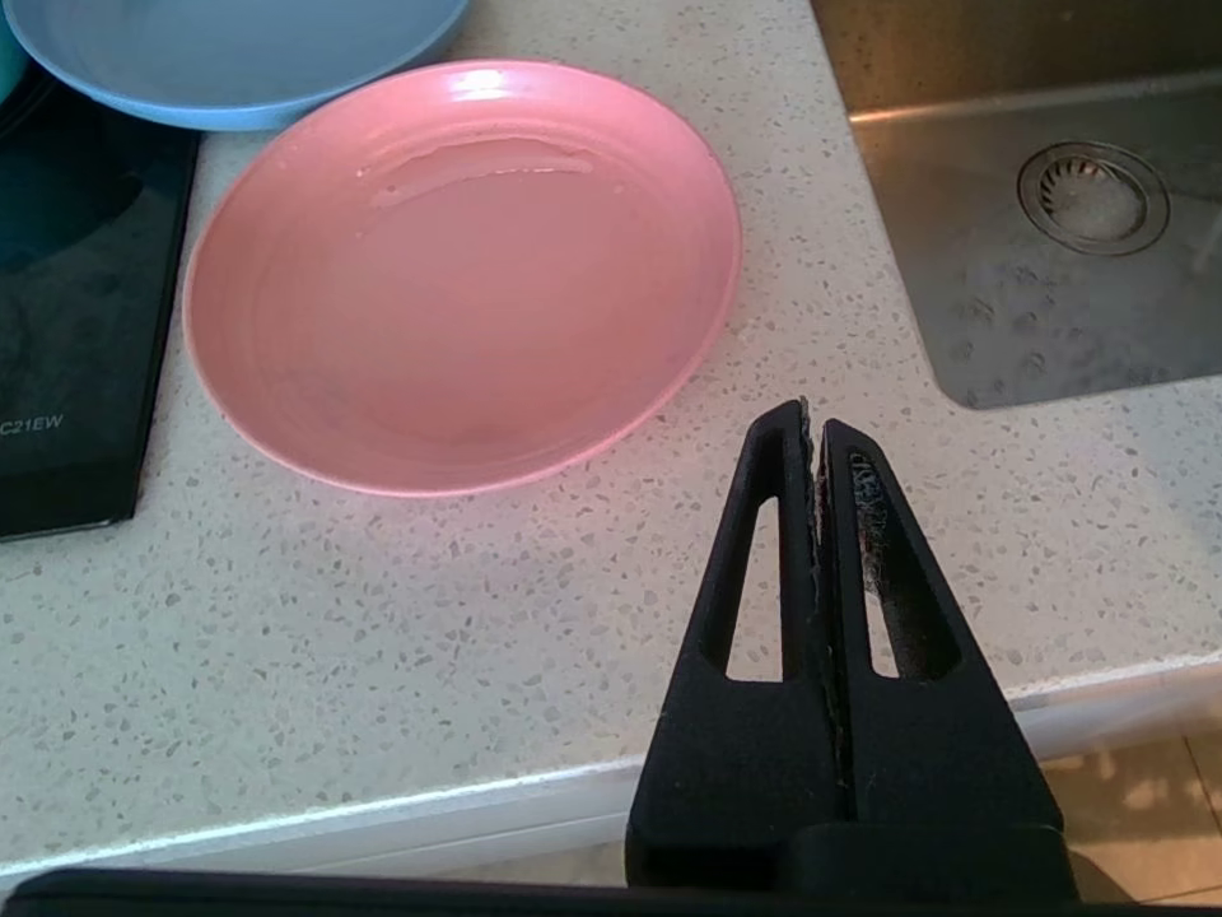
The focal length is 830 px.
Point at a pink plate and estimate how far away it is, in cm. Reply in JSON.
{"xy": [460, 282], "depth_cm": 33.8}
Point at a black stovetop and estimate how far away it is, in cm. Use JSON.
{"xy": [46, 195], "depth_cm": 35.1}
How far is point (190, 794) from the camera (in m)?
0.247
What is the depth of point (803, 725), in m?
0.083
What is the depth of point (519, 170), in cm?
35.7
